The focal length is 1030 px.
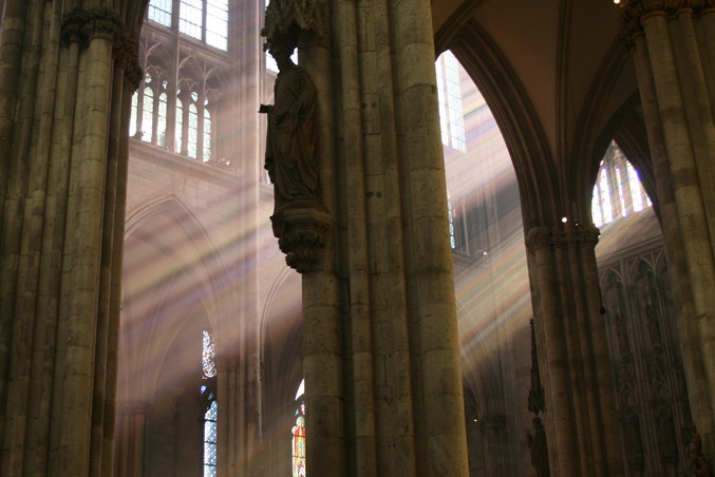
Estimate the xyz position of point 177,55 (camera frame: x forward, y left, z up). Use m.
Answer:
(25.72, 4.53, 4.62)

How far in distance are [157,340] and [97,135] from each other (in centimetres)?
1719

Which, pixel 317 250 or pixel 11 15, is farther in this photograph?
pixel 11 15

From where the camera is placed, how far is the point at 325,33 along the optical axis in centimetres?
849

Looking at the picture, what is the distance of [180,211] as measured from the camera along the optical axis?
2467cm

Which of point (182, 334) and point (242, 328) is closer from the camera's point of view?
point (242, 328)

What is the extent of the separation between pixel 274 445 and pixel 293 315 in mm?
3791

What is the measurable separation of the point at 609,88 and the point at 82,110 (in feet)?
34.9

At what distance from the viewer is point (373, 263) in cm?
795

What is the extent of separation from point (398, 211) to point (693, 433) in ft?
17.4

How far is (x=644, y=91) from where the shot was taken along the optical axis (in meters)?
13.4

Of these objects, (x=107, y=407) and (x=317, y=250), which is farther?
(x=107, y=407)

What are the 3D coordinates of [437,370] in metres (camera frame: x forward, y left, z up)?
(7.46, -0.57, -0.95)

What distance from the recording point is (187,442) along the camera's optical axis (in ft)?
97.0

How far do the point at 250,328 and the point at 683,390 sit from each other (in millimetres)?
9837

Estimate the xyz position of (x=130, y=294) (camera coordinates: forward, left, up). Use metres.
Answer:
(27.78, 6.19, -1.54)

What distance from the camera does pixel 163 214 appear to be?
24.7 metres

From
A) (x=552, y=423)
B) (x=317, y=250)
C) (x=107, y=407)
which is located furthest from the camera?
(x=552, y=423)

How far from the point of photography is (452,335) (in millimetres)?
7596

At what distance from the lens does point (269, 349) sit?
27678mm

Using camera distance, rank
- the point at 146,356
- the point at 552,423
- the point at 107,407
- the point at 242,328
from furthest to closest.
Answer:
the point at 146,356
the point at 242,328
the point at 552,423
the point at 107,407

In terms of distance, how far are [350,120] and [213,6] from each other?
20.0 metres

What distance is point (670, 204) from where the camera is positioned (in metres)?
12.6
